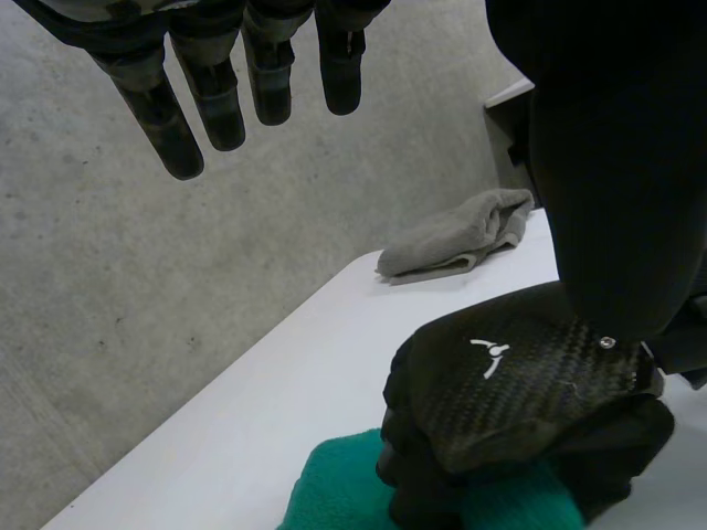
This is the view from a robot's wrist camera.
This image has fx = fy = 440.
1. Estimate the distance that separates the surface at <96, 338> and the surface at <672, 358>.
665 mm
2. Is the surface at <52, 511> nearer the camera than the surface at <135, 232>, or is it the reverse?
the surface at <52, 511>
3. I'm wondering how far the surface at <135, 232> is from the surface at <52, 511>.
391 mm
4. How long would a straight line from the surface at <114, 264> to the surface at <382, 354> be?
427 mm
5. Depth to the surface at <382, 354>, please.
523 mm
